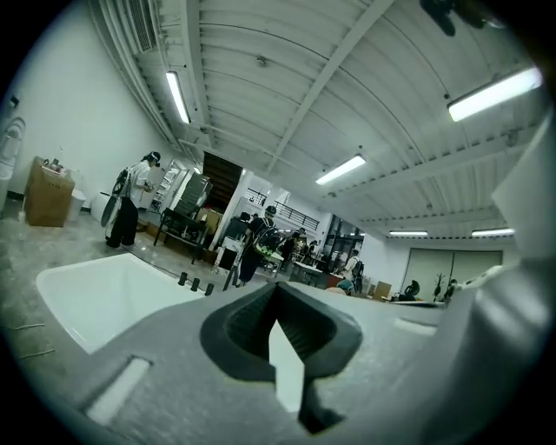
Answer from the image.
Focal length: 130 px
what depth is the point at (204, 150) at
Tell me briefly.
About 3.1 m.
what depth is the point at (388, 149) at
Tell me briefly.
About 1.4 m.
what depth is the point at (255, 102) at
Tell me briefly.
About 1.6 m.
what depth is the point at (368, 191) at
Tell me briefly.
About 2.3 m.
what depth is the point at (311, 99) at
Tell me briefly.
About 1.2 m.
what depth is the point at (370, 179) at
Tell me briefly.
About 2.2 m.
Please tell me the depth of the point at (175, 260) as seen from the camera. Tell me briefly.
About 2.2 m from the camera.
